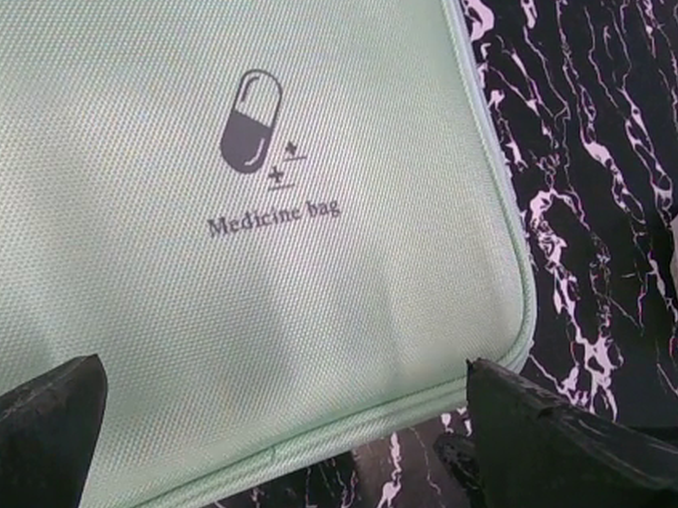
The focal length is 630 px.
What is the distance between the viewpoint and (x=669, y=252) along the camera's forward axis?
0.512 meters

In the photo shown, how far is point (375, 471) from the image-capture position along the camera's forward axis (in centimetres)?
34.0

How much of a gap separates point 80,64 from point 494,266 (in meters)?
0.183

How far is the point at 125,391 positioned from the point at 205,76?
11.0 cm

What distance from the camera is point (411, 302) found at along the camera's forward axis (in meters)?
0.249

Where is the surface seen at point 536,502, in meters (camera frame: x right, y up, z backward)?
(0.034, -0.043, -0.108)

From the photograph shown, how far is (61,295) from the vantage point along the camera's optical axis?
0.182 meters

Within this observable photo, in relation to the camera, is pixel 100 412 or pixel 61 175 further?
pixel 61 175

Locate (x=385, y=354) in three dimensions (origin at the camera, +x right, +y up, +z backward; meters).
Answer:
(0.018, -0.039, -0.240)

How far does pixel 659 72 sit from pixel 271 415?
0.488m

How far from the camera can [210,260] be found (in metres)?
0.206

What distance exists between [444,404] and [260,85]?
147 mm

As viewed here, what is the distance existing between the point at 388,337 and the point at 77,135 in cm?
13.2

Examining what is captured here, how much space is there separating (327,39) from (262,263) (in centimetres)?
9.4

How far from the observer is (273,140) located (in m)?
0.225

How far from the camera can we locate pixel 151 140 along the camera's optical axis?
0.667 ft

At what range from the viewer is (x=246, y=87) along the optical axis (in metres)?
0.224

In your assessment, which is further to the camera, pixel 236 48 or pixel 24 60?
pixel 236 48

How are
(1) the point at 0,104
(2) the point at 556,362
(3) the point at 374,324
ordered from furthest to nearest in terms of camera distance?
(2) the point at 556,362
(3) the point at 374,324
(1) the point at 0,104

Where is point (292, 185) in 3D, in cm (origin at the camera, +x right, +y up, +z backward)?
(-1.7, 2.4, -22.6)

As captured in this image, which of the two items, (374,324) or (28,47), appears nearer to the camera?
(28,47)

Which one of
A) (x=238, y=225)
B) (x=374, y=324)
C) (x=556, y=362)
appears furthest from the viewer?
(x=556, y=362)

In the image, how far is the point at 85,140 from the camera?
0.194 m
